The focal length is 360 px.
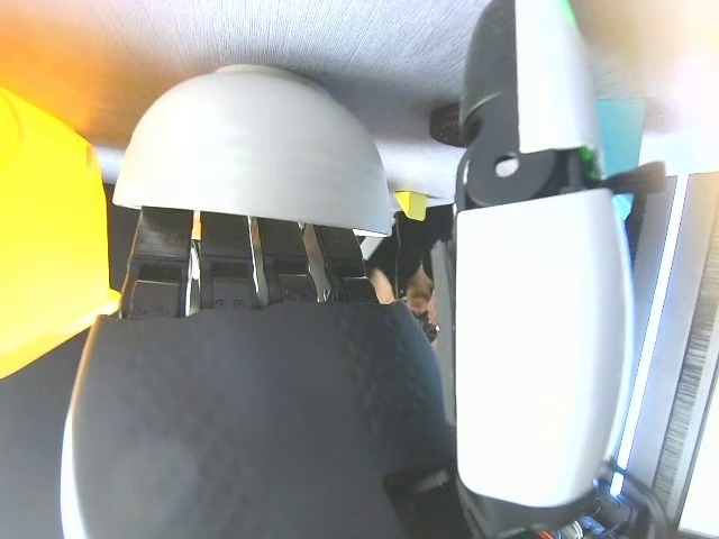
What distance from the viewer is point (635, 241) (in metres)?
0.432

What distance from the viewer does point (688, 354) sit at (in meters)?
0.370

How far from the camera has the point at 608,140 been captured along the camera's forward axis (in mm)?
124

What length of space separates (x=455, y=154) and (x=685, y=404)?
38.5cm

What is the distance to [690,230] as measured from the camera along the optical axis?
37.8 cm

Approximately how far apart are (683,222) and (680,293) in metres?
0.080

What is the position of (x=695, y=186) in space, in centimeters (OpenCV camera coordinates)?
(37.1, -11.4, 37.6)

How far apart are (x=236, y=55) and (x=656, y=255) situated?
0.486 meters

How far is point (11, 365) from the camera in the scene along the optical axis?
0.156 metres

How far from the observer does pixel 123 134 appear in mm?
251

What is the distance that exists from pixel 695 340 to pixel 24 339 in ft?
1.844

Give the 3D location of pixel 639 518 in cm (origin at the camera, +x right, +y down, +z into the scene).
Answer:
(31.7, 26.1, 38.4)

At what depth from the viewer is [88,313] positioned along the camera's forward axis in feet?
0.742

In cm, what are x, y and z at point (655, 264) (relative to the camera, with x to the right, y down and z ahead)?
(34.7, -2.9, 40.7)

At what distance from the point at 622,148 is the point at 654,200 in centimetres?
39.4

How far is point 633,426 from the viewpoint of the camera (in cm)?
41.1

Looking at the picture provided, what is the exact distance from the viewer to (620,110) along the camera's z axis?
0.123 m
